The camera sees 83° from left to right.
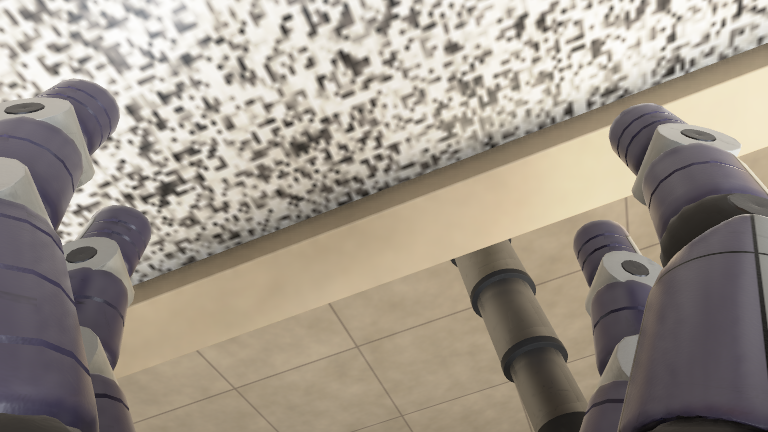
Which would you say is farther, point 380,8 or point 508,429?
point 508,429

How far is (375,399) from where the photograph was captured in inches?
84.07

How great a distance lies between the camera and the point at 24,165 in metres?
0.11

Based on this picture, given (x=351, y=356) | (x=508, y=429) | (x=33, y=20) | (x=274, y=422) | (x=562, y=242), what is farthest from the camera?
(x=508, y=429)

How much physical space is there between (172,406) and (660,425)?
7.669 ft

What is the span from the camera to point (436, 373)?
207.4cm

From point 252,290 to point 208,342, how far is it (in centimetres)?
7.5

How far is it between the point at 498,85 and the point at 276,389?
78.80 inches

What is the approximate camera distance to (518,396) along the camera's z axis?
7.404 feet

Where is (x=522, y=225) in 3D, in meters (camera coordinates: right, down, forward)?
(0.112, 0.008, 0.352)

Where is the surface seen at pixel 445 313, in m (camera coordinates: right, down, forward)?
(0.262, 0.415, 1.852)

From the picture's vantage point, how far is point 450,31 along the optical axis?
0.29 m

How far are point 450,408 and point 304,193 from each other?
2.19 metres

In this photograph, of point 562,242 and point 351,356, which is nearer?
point 562,242

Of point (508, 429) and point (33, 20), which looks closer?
point (33, 20)

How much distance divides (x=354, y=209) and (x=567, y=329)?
6.364 feet

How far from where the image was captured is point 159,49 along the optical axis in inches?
10.95

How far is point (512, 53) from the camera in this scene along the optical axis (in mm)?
304

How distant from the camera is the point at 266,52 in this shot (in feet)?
0.94

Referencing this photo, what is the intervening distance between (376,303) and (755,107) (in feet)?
5.09

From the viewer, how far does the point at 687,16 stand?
303 millimetres

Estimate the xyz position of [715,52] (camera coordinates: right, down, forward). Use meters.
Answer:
(0.244, -0.120, 0.320)

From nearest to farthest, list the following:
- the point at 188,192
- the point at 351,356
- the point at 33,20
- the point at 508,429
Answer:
the point at 33,20, the point at 188,192, the point at 351,356, the point at 508,429
